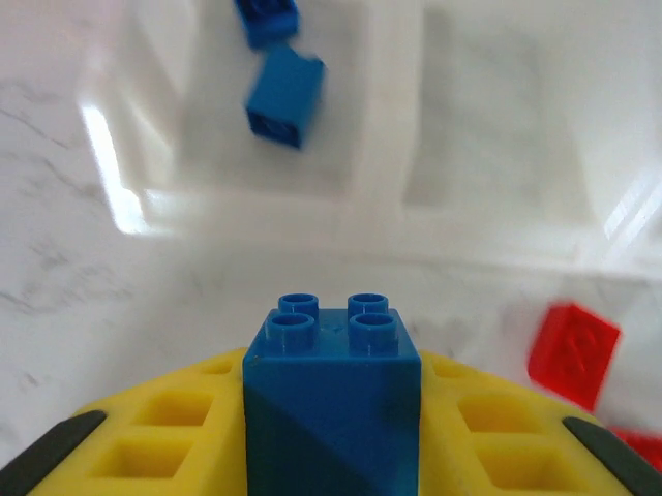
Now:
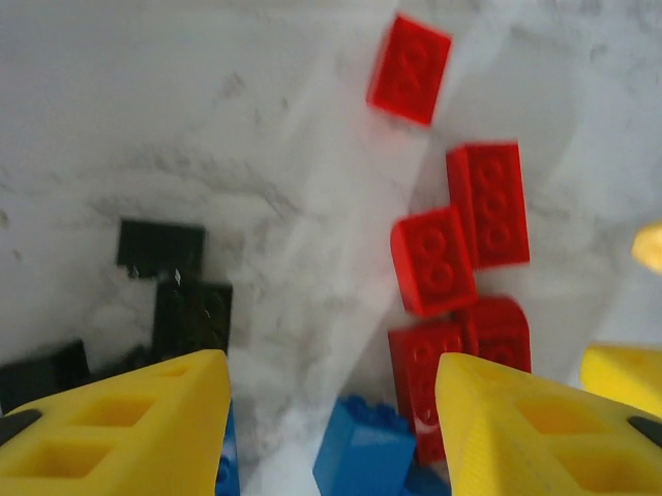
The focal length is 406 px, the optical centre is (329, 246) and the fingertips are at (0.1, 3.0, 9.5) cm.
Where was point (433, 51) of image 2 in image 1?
[602, 339]
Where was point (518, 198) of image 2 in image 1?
out of view
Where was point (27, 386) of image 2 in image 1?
out of view
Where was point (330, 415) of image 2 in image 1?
out of view
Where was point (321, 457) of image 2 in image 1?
out of view
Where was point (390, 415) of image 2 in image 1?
out of view
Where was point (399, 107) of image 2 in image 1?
[562, 389]
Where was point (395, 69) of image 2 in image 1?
[561, 351]
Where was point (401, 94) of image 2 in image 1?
[566, 376]
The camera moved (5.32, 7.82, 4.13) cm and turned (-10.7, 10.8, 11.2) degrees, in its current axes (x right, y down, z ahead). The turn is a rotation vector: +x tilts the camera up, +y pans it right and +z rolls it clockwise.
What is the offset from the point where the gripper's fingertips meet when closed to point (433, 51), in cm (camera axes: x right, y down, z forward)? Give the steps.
In image 1: (602, 339)
Lens distortion: small
With the camera's turn undone = (602, 339) rotated by (10.7, -10.8, -11.2) degrees = (504, 215)
Disparity in y = 215 − 51 = 164 px
Pixels from centre = 215 − 246 = -31 px
Depth = (focal length × move down − pixels from centre × move ahead) ÷ disparity = (406 × 7.82 − (-31) × 4.13) ÷ 164 = (3174.92 − (-128.03)) ÷ 164 = 3302.95 ÷ 164 = 20.1 cm
Right of the camera ≈ 5.2 cm
Down from the camera ≈ -9.8 cm
From the fingertips = (right, down, depth) − fingertips = (5.2, -9.8, 20.1) − (0.1, 3.0, 9.5) = (5.1, -12.8, 10.6) cm
Would the fingertips close on that exact spot? no
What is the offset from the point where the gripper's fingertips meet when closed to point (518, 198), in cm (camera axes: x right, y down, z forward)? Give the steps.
In image 1: out of view, so can't triangulate
Depth ≈ 20.8 cm
Right of the camera = (x − centre x) × depth ÷ focal length = (518 − 329) × 20.8 ÷ 406 = 9.7 cm
Down from the camera = (y − centre y) × depth ÷ focal length = (198 − 246) × 20.8 ÷ 406 = -2.5 cm
From the fingertips = (right, down, depth) − fingertips = (9.7, -2.5, 20.8) − (0.1, 3.0, 9.5) = (9.6, -5.5, 11.3) cm
Would the fingertips close on that exact spot? no
